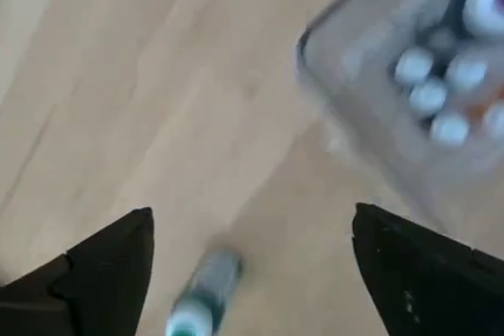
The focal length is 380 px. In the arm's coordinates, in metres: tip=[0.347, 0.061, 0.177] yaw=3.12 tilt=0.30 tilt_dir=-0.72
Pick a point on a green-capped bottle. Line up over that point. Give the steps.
Green-capped bottle: pixel (198, 315)
Where the gripper would land: (285, 136)
Error right in the image: about -0.046 m
Error up in the image: about -0.103 m
Image right, in the arm's axes = (cos(yaw), sin(yaw)) = (cos(3.12), sin(3.12)) = (-1.000, 0.022)
Image up, in the arm's axes = (-sin(yaw), cos(yaw)) = (-0.022, -1.000)
Move = error right * image right + error up * image up = -0.046 * (-1.000, 0.022) + (-0.103) * (-0.022, -1.000) = (0.048, 0.102) m
New position = tip + move = (0.347, 0.061) + (0.048, 0.102) = (0.395, 0.163) m
Distance to move = sqrt(0.048^2 + 0.102^2) = 0.113 m
Already lined up (within 0.02 m)? 0.113 >= 0.02, so no
